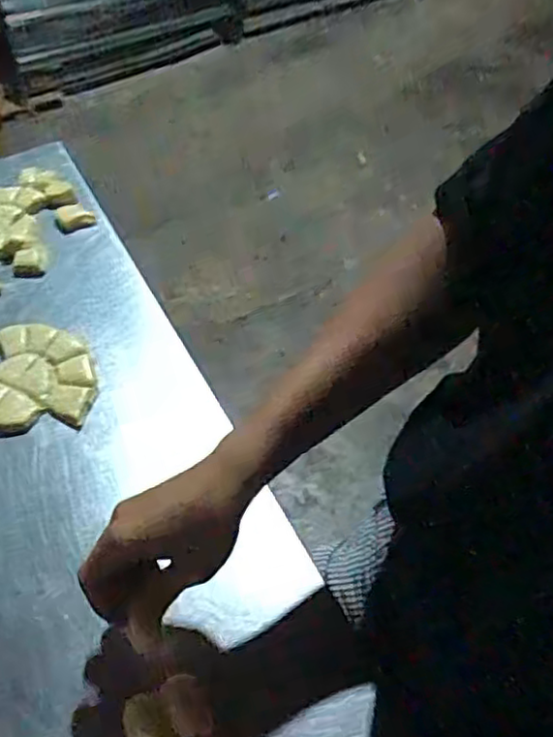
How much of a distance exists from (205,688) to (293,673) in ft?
0.219

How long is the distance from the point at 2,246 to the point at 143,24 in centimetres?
33.0

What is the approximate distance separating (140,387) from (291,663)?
0.302m

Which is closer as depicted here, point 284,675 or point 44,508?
point 284,675

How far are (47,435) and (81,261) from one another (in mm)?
257

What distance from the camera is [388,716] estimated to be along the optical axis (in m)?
0.479

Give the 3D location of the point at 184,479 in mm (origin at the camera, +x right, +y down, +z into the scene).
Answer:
(-64, 77, 453)

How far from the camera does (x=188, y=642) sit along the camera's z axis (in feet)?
1.633

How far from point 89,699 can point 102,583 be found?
0.329ft

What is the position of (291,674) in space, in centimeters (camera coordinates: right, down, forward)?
(1.1, 22.8, 49.0)

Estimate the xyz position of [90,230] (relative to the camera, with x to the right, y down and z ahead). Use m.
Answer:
(-0.231, -0.169, 0.828)

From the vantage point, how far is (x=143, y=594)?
0.442 m

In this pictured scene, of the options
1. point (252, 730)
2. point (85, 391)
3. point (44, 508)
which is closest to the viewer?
point (252, 730)

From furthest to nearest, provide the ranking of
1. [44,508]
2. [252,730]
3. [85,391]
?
[85,391] > [44,508] > [252,730]

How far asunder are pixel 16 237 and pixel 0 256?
0.034 metres

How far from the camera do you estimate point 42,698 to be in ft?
1.543

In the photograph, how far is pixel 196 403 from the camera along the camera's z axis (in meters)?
0.648

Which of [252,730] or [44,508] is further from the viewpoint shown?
[44,508]

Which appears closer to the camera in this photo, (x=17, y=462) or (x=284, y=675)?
(x=284, y=675)

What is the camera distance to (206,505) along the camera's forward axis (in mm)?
443

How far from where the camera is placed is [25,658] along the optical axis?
0.493 meters

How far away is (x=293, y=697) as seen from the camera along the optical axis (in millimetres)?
480

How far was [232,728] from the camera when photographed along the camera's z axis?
460 mm
